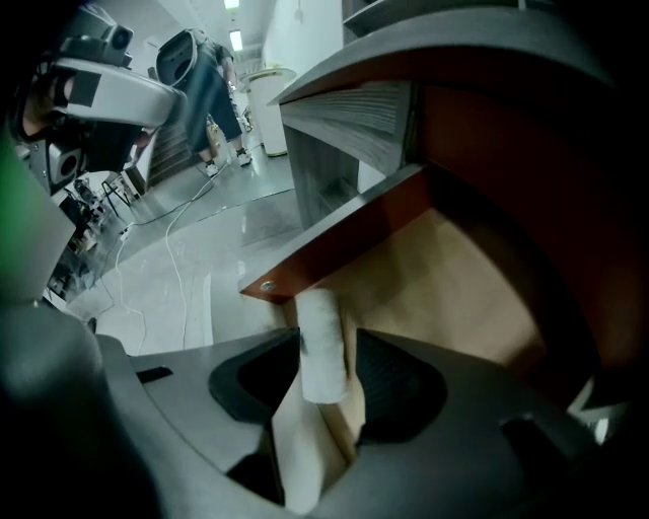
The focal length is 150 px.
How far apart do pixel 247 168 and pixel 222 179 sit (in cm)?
23.7

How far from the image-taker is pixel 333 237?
107 millimetres

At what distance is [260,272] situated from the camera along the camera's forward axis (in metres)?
0.11

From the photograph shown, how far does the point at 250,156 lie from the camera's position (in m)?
1.37

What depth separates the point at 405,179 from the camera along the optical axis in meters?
0.09

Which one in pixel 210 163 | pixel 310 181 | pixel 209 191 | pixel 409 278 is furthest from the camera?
pixel 210 163

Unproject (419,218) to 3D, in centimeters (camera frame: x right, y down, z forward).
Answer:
(8.2, -3.4, 12.0)

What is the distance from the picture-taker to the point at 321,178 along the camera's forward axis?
0.70 m

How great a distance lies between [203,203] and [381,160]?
1216mm

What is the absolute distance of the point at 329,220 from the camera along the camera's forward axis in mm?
103

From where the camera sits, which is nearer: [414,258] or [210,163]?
[414,258]

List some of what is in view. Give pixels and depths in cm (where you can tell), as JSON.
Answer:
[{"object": "red-brown side wall", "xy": [334, 243], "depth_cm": 11.1}, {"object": "small white cylinder", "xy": [322, 345]}]

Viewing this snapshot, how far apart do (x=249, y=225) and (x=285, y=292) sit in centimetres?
87.6

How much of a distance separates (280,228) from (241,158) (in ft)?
3.00

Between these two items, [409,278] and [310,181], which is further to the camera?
[310,181]

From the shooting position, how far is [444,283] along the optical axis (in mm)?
94

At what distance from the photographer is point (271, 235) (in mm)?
957

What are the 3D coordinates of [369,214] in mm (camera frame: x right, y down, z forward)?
(31, -30, 104)
